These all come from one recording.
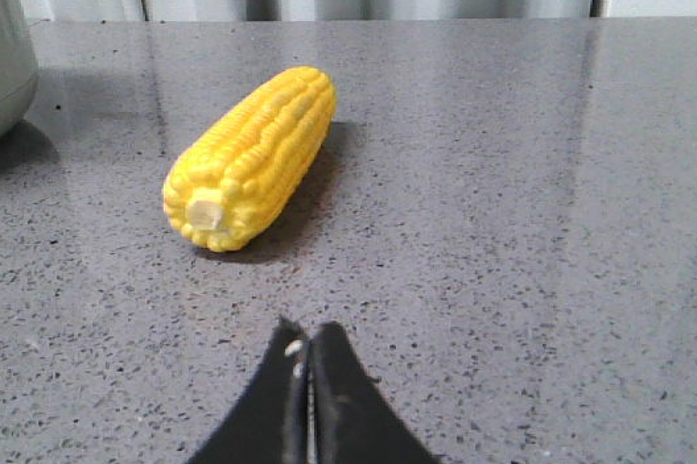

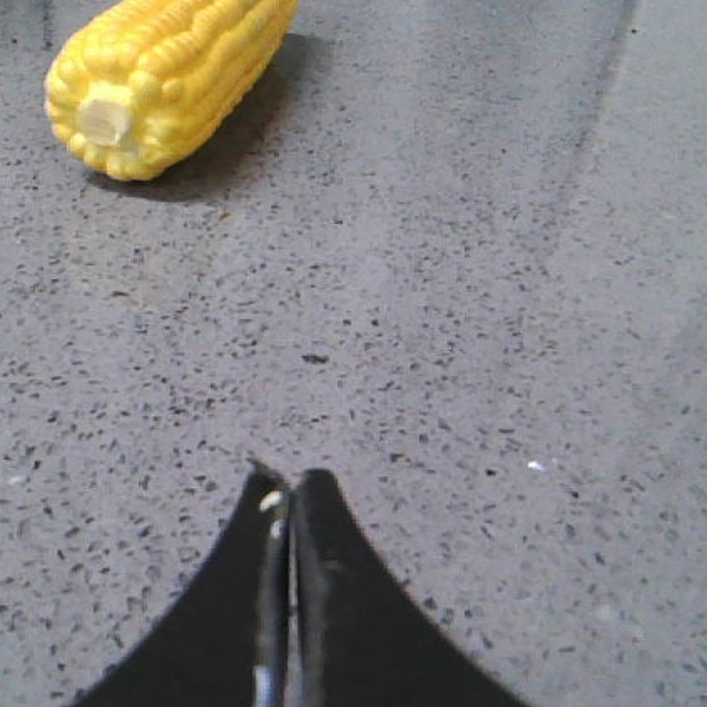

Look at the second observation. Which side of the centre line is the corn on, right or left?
Left
